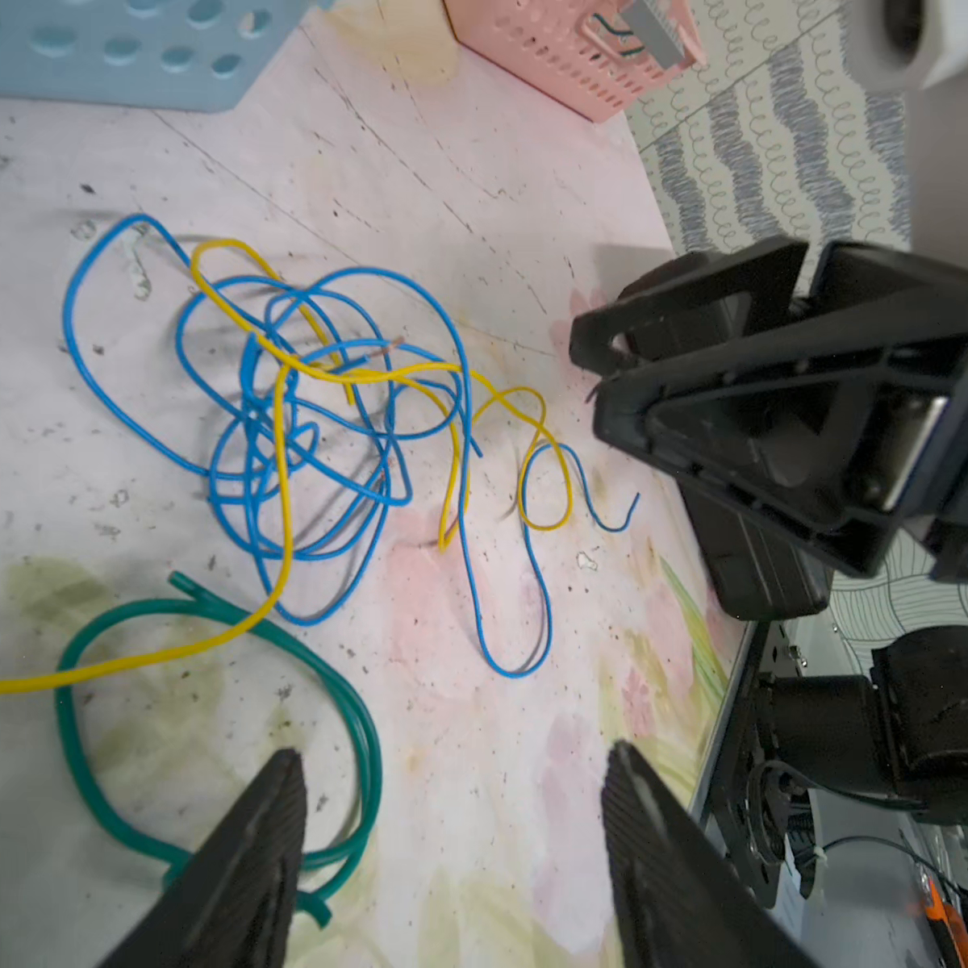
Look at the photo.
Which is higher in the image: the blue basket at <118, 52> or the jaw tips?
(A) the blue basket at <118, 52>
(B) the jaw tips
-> (A)
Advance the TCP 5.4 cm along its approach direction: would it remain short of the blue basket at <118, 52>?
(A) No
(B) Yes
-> (B)
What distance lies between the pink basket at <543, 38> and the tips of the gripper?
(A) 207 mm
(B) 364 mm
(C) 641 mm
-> (B)
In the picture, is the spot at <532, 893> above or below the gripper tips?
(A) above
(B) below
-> (B)
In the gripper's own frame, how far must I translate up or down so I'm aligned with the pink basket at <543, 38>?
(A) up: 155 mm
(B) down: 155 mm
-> (A)
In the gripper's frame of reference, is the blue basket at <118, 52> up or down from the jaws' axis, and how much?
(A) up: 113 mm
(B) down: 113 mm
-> (A)
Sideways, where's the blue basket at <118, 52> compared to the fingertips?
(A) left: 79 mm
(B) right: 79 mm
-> (A)
